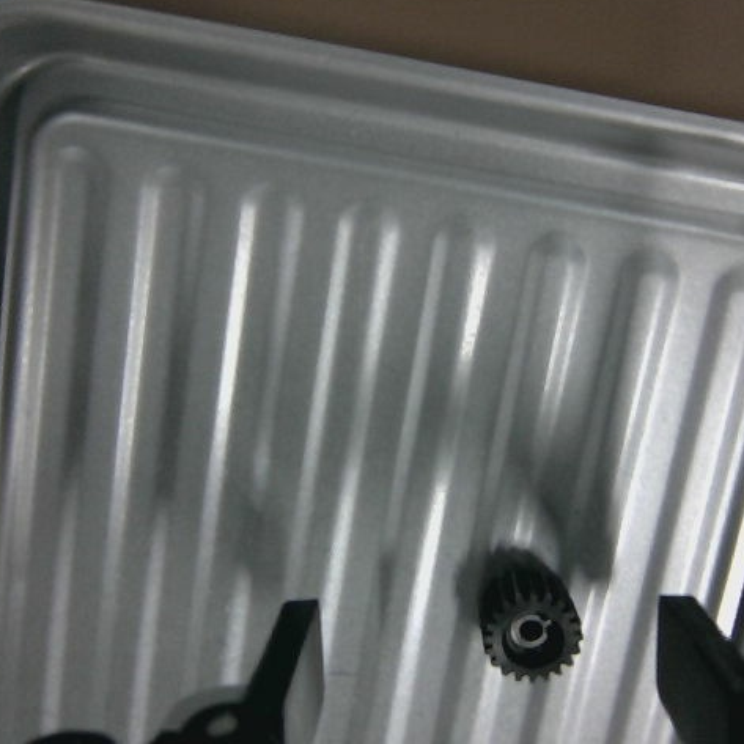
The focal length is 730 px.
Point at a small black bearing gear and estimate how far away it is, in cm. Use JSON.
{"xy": [532, 633], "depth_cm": 15.6}
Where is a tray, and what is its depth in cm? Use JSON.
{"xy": [301, 318], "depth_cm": 15.4}
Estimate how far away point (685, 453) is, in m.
0.160
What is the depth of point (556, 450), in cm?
16.0
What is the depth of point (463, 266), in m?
0.153
